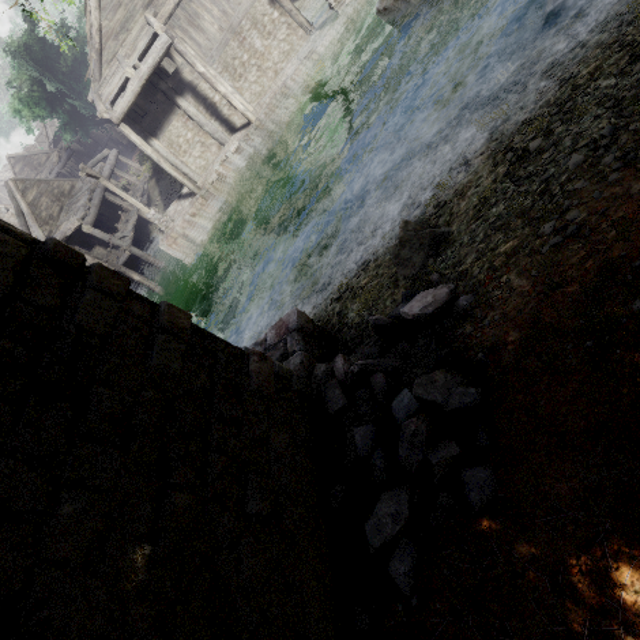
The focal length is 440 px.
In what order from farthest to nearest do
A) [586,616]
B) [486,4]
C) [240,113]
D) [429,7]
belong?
1. [240,113]
2. [429,7]
3. [486,4]
4. [586,616]

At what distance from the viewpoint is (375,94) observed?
17.1 meters

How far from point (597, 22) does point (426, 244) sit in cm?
530

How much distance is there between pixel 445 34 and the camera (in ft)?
49.1

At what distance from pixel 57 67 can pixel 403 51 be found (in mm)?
36106

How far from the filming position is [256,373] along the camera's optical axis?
18.9 ft

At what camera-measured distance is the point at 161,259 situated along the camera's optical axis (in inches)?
1173

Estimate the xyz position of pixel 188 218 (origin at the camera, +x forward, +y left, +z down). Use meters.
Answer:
(24.74, 6.90, -5.29)

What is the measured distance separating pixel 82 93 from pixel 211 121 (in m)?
24.0

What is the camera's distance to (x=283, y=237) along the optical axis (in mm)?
17134

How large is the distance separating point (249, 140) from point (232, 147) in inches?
50.6

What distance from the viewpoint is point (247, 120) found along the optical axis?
82.0 ft

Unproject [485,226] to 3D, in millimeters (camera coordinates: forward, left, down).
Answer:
(7134, -2749, -1514)

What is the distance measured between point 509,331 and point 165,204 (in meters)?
31.7

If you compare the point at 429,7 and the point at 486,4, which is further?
the point at 429,7

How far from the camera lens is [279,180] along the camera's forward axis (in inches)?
817

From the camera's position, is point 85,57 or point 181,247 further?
point 85,57

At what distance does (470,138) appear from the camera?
981 cm

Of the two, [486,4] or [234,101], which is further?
[234,101]

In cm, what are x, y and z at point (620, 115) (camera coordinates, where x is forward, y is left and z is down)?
(602, -421, -284)

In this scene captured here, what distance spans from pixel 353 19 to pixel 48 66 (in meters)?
31.2

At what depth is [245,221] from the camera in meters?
21.8

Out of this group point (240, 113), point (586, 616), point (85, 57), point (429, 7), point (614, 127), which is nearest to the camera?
point (586, 616)
